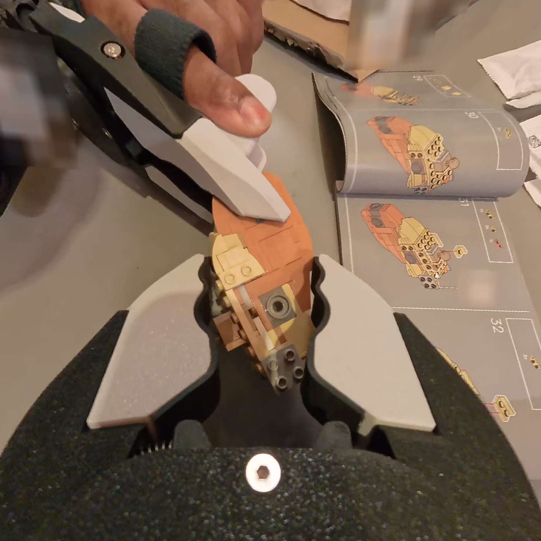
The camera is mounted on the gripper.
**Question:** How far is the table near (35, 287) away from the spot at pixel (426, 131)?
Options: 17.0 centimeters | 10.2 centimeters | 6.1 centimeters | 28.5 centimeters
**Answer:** 28.5 centimeters

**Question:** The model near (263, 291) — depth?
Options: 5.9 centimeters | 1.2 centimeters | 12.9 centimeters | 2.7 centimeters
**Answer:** 12.9 centimeters

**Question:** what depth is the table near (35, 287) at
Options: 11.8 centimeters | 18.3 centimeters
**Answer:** 18.3 centimeters

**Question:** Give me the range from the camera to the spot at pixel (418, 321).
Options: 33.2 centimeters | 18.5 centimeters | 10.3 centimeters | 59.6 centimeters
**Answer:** 18.5 centimeters

